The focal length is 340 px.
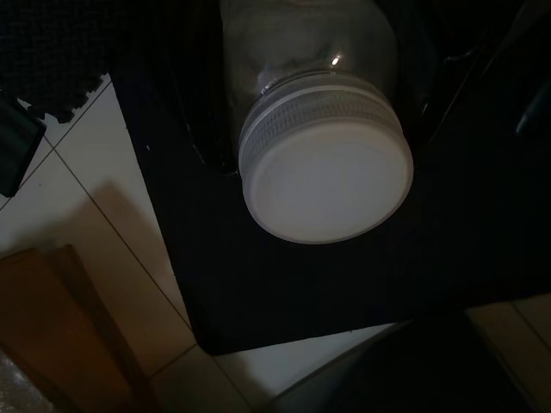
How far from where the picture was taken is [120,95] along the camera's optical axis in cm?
77.8

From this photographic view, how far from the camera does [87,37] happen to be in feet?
2.287

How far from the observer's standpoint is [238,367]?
80.3 centimetres

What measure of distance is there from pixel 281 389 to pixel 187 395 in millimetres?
248

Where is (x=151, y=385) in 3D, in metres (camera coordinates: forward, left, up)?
(0.868, 0.319, -0.437)

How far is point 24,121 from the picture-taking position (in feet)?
2.729

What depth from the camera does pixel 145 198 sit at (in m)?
0.802

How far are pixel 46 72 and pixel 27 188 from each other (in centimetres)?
32.6

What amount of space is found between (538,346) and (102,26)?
3.500 feet

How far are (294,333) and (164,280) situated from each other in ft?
1.095

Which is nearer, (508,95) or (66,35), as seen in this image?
(508,95)

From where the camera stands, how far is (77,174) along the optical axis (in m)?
0.840

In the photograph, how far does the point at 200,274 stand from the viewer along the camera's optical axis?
79.1 centimetres

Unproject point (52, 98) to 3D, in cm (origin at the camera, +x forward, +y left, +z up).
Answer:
(77.2, 50.9, 26.5)

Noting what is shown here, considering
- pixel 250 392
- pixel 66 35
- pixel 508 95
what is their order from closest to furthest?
pixel 508 95, pixel 66 35, pixel 250 392

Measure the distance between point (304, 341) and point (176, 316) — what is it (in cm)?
31.4

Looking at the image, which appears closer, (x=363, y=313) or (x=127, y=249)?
(x=363, y=313)

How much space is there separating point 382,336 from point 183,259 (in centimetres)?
46.9

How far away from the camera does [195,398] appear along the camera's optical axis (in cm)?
84.4

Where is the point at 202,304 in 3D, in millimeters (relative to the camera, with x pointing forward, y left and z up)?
(799, 171, -211)

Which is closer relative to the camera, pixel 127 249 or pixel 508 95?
pixel 508 95

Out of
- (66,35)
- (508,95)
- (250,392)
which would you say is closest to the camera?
(508,95)

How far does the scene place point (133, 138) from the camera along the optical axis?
0.787 m
